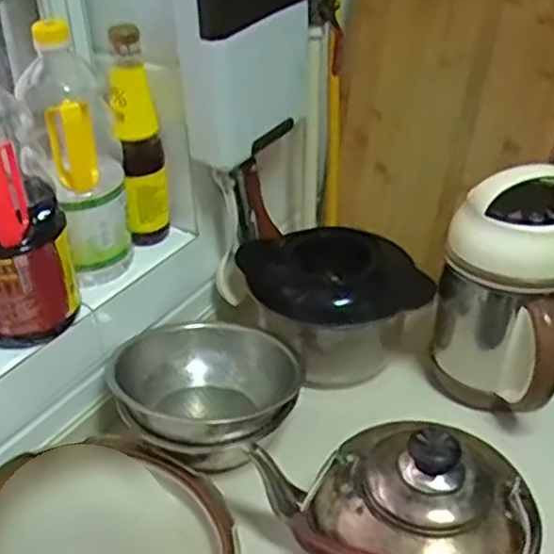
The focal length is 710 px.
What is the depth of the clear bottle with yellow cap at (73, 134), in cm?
79.1
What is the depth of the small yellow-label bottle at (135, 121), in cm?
85.8
